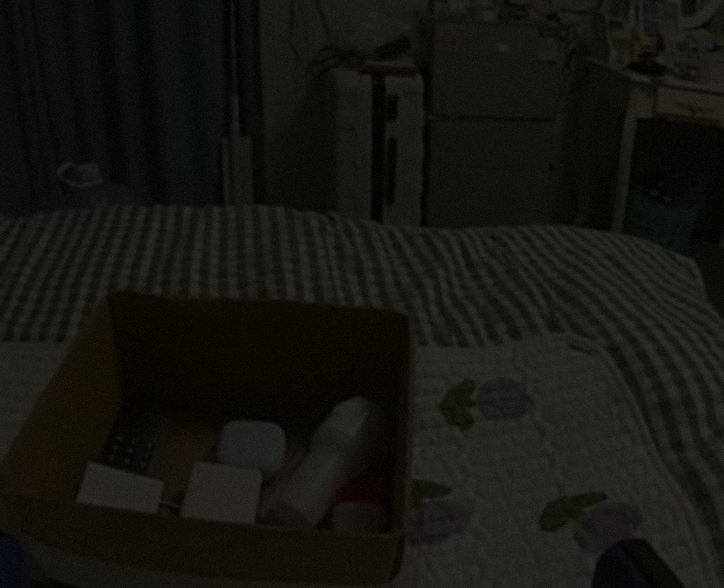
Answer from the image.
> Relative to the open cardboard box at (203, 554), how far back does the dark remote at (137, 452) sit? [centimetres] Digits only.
14
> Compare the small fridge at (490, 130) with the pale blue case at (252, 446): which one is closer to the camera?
pale blue case
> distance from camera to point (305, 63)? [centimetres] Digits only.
231
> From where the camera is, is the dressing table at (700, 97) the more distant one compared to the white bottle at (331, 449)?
Yes
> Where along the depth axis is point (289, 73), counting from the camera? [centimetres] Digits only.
232
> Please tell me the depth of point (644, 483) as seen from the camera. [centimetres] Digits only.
42
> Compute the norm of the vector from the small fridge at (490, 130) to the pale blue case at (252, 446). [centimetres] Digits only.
178
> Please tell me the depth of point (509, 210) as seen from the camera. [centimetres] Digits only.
221
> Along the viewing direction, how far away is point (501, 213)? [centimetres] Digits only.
221
